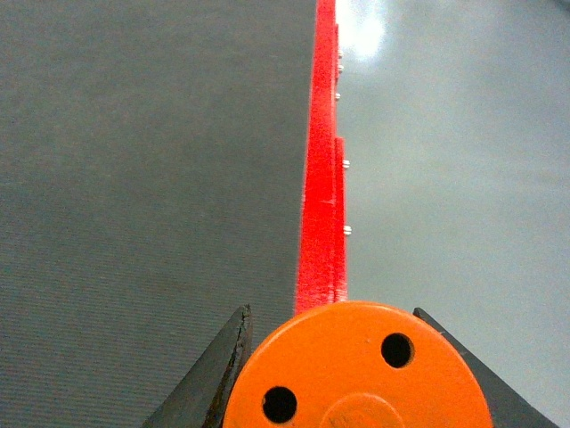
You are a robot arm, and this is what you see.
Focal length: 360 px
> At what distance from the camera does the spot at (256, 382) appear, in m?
Estimated at 0.062 m.
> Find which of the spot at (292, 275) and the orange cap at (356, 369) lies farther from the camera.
The spot at (292, 275) is deeper.
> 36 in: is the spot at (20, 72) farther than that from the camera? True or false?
false
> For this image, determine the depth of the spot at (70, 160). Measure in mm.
It's roughly 333 mm from the lens.
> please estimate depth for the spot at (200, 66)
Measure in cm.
It's roughly 45.6 cm from the lens.
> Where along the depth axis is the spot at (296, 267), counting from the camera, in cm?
Depth: 28.7 cm.
